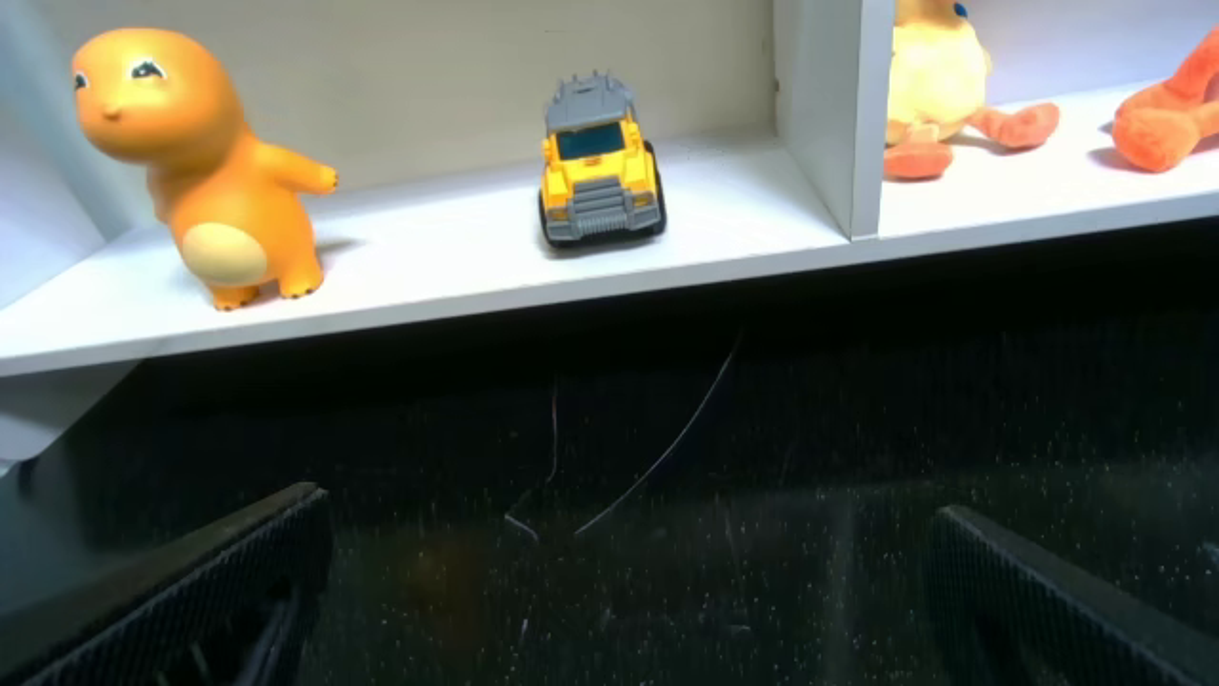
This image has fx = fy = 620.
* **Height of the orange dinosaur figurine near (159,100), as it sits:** 13.2 centimeters
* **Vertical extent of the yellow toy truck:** 6.4 centimeters
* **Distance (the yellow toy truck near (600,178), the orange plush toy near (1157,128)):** 25.5 centimeters
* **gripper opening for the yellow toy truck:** 5.5 centimeters
